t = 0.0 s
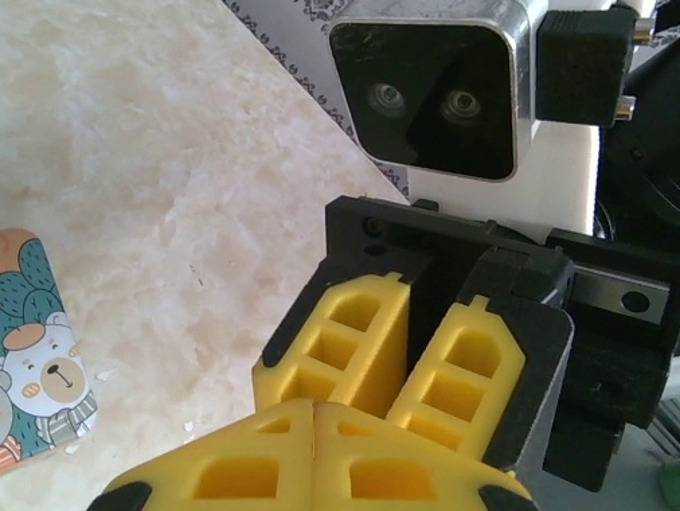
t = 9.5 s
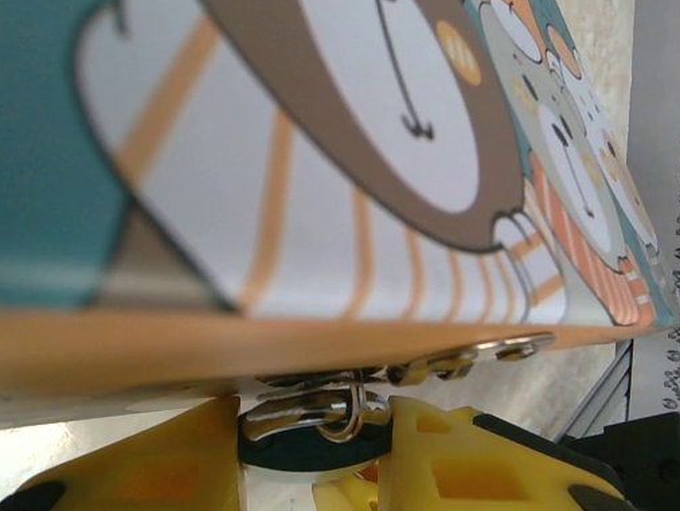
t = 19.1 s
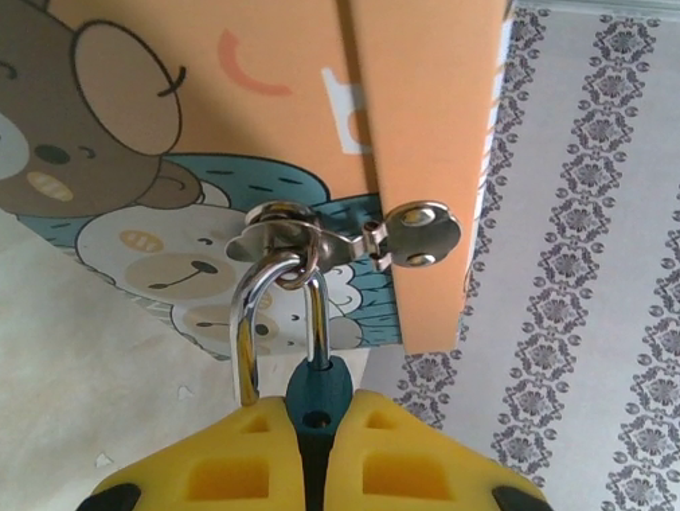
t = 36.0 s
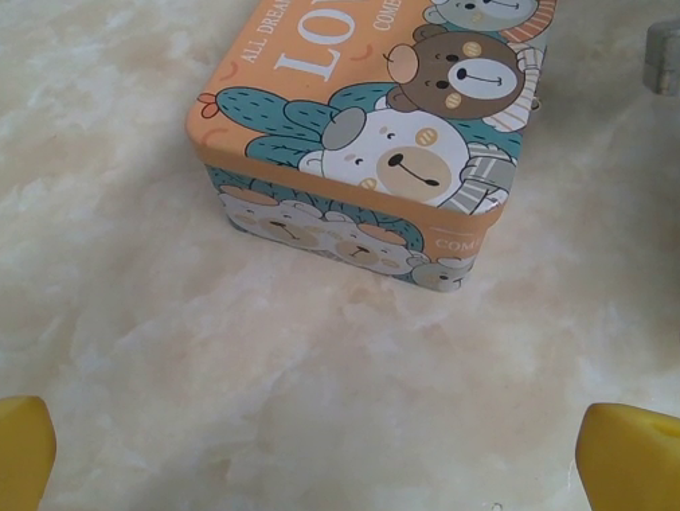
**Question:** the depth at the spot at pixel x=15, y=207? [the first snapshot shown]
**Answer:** 15.0 inches.

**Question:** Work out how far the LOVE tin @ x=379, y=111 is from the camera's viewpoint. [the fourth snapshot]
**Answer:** 8.1 inches.

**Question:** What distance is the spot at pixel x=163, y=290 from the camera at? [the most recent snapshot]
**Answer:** 10.0 inches.

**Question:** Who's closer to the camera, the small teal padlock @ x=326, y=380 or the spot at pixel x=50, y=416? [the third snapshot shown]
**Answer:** The small teal padlock @ x=326, y=380.

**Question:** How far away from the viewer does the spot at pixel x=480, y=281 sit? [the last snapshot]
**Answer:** 9.8 inches.

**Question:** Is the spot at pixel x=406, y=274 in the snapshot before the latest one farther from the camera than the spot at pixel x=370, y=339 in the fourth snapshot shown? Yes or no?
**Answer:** No.

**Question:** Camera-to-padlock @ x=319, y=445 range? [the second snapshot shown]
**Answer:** 3.3 inches.

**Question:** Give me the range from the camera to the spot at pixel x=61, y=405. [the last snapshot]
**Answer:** 9.1 inches.

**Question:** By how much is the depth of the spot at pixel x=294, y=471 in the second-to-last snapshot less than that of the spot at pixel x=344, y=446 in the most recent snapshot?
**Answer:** 6.0 inches.

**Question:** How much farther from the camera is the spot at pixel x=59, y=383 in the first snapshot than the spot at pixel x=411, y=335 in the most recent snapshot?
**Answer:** 1.7 inches.

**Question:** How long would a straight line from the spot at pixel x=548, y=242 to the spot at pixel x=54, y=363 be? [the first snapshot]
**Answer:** 10.3 inches.

